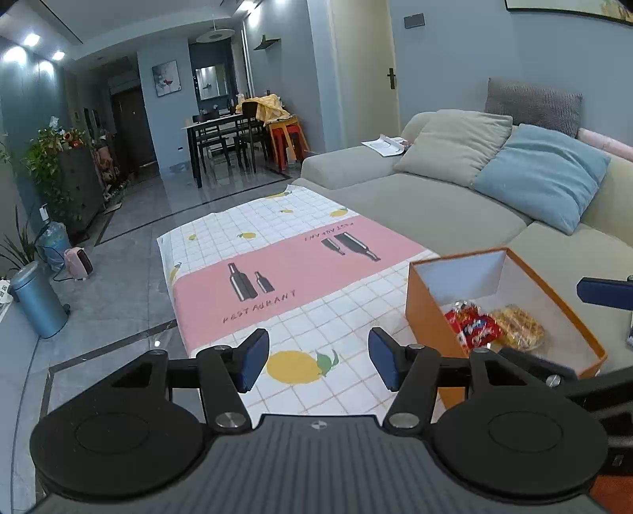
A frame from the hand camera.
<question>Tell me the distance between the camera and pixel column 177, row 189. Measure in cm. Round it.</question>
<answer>approx. 329 centimeters</answer>
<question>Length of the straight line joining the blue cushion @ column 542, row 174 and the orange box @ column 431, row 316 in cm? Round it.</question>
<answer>approx. 77 centimeters</answer>
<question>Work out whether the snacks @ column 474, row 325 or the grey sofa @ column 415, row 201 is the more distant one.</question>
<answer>the grey sofa</answer>
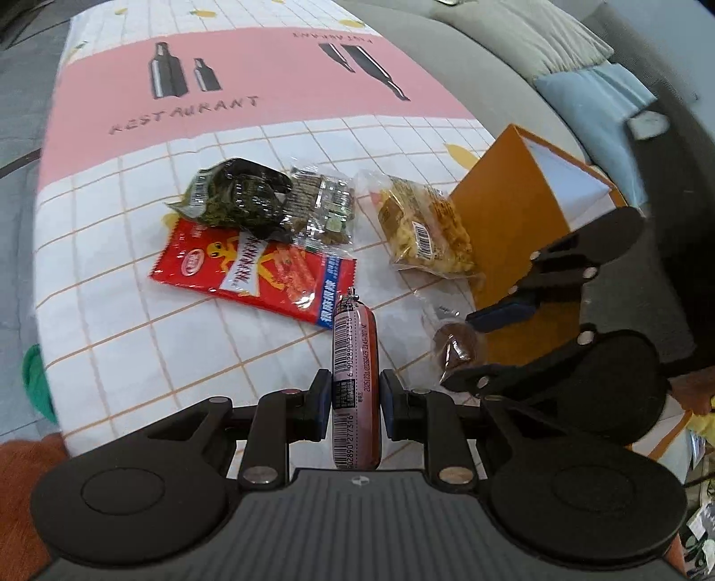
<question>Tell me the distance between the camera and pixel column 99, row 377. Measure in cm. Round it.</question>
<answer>approx. 16 centimeters</answer>
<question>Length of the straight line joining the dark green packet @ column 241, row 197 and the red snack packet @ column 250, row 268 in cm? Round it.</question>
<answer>approx. 5 centimeters</answer>
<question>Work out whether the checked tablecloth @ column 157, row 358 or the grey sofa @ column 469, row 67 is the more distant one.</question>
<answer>the grey sofa</answer>
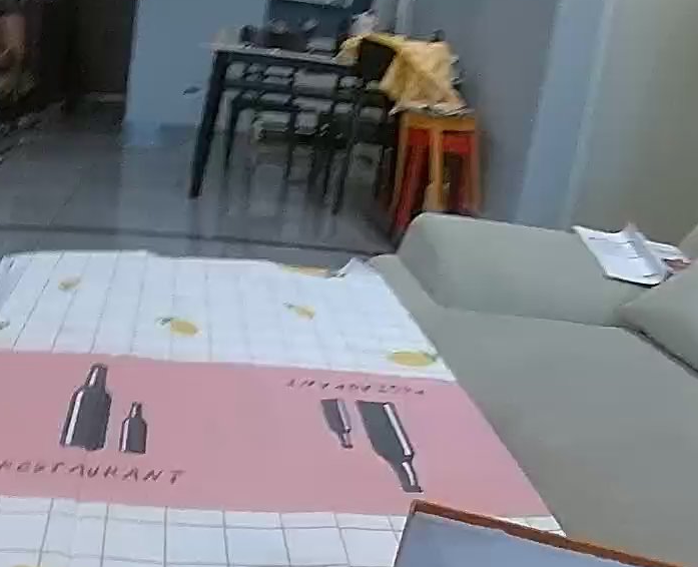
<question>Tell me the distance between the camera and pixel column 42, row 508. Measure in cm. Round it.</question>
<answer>approx. 56 centimeters</answer>
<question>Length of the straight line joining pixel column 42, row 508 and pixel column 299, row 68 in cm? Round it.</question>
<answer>approx. 330 centimeters</answer>
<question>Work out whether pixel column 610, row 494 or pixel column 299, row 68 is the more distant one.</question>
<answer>pixel column 299, row 68</answer>
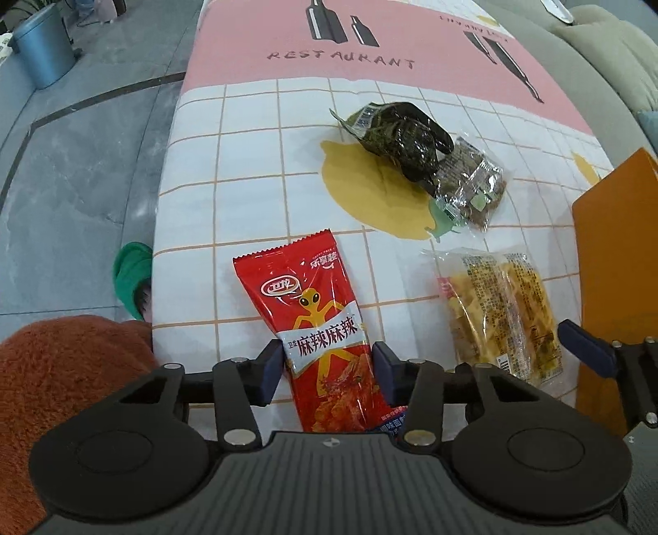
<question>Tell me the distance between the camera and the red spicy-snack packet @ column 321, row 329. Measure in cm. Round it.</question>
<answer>approx. 15 centimeters</answer>
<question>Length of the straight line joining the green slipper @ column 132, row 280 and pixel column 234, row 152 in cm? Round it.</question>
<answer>approx. 41 centimeters</answer>
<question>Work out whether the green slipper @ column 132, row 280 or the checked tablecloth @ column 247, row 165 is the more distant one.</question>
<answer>the green slipper</answer>
